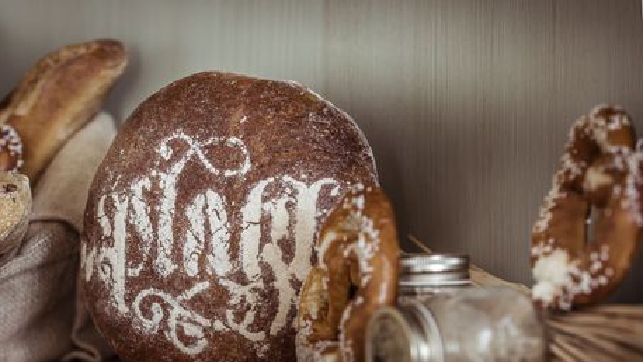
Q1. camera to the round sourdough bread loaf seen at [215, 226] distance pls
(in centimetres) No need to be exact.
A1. Somewhere near 129 cm.

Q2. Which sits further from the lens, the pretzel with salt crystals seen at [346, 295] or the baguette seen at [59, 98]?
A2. The baguette, it's more distant.

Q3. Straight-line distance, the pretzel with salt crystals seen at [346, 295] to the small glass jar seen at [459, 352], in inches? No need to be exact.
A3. 5 in or so.

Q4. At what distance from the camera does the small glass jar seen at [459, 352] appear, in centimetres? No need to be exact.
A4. About 111 cm.

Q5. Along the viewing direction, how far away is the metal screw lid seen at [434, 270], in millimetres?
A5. Depth: 1193 mm.

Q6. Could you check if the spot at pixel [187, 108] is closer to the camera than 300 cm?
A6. Yes

